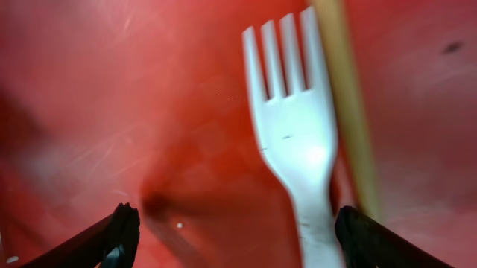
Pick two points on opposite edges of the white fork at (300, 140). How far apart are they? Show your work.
Real span ≈ 2.7 cm
Opposite edges: (259, 147), (337, 135)
Span in the image = sqrt((337 - 259)^2 + (147 - 135)^2) = 79 px
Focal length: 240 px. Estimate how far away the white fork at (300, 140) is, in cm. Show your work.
Distance = focal length * real span / span in the image = 240 * 2.7 / 79 = 8.2 cm
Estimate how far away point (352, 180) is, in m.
0.09
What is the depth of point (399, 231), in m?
0.10
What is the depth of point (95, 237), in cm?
6.9
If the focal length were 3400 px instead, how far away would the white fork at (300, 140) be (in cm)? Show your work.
Distance = focal length * real span / span in the image = 3400 * 2.7 / 79 = 116.2 cm
